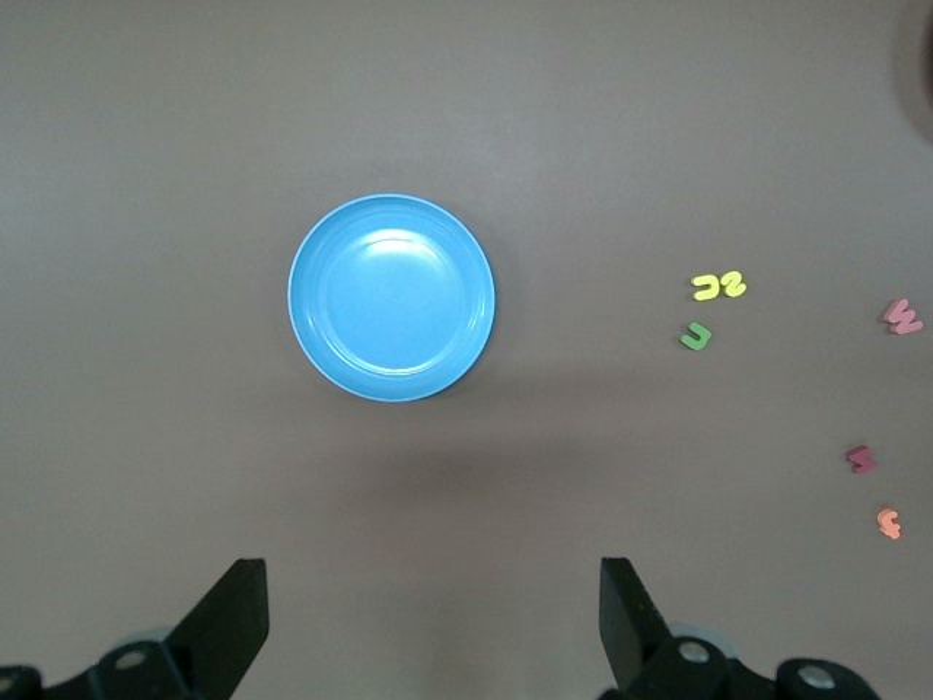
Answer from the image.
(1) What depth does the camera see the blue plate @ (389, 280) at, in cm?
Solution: 55.2
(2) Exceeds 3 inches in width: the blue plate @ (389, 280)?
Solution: Yes.
